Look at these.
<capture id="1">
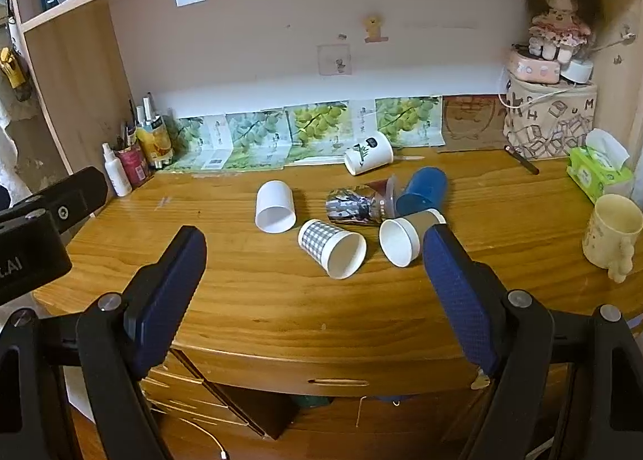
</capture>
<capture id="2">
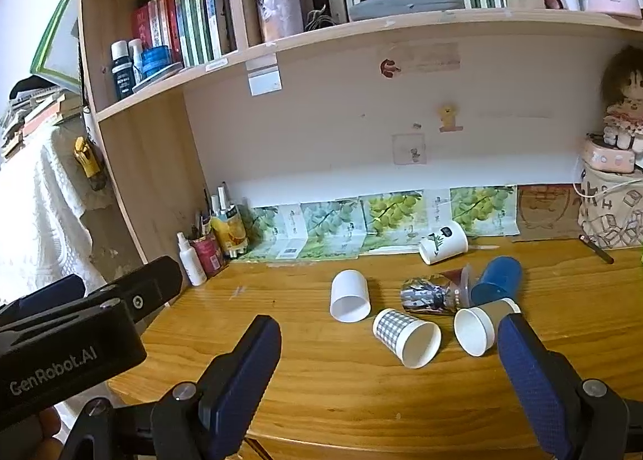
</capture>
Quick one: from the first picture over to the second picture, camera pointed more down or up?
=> up
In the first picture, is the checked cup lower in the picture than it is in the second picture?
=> no
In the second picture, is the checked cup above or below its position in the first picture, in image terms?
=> below
